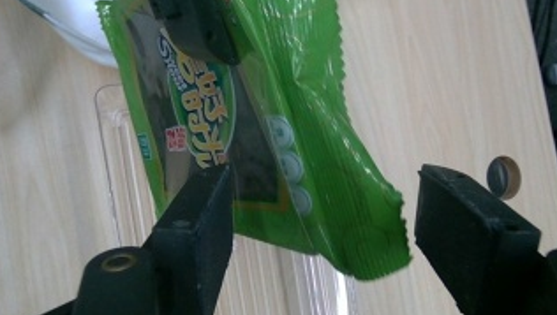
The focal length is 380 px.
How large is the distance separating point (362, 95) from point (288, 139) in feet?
0.98

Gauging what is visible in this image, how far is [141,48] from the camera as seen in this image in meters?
0.17

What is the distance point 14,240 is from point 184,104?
23.2 cm

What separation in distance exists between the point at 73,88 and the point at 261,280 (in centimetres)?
22.4

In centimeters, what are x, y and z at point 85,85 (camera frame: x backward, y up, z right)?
(-31.6, 5.8, -15.6)

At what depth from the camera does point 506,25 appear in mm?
433

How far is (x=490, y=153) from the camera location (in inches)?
16.28

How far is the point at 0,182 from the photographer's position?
0.969 ft

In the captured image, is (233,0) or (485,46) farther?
(485,46)

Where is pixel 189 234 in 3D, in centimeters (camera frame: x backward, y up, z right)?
(-6.8, -1.4, -1.6)

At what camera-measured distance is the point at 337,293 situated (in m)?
0.36

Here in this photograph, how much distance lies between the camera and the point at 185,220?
7.1cm

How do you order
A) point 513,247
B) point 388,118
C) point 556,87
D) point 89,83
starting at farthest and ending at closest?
point 556,87, point 388,118, point 89,83, point 513,247

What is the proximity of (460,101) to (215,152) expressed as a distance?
35.2 cm

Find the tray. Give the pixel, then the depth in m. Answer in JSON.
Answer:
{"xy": [307, 308], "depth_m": 0.348}

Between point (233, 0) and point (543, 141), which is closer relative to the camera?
point (233, 0)

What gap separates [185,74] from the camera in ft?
0.47

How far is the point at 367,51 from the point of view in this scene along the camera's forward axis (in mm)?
384
